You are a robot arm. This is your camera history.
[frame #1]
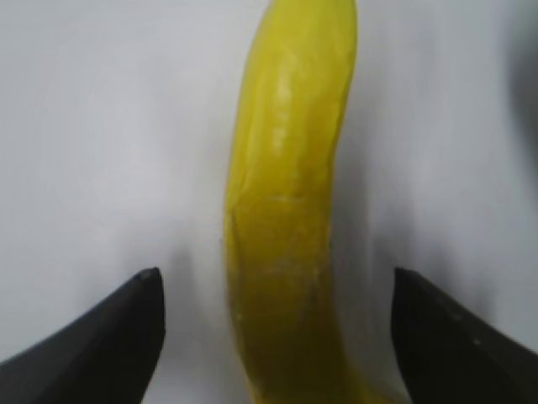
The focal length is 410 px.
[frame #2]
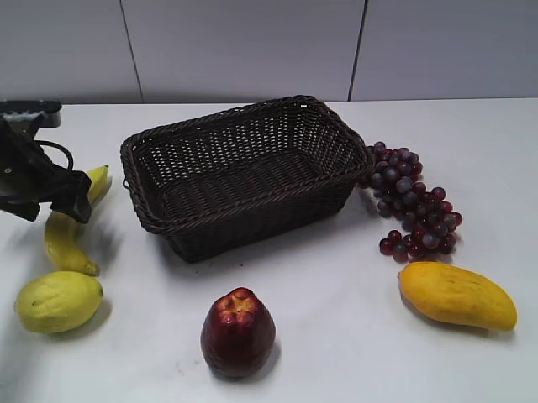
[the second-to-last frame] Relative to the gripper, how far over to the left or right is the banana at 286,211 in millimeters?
right: 2 millimeters
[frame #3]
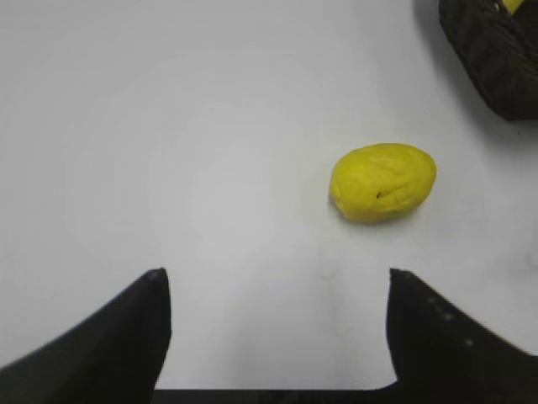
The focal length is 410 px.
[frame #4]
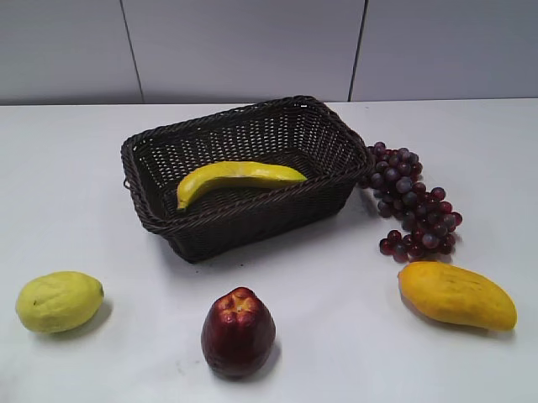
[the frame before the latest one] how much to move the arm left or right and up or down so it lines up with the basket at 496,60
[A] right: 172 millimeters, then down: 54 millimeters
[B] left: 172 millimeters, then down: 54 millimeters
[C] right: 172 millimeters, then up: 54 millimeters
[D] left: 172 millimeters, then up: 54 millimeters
[C]
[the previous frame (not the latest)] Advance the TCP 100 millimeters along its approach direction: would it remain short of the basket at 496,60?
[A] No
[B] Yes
[B]
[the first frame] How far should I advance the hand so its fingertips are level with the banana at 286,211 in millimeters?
7 millimeters
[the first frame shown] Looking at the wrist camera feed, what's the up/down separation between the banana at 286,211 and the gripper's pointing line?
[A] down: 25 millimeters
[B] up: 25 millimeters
[B]
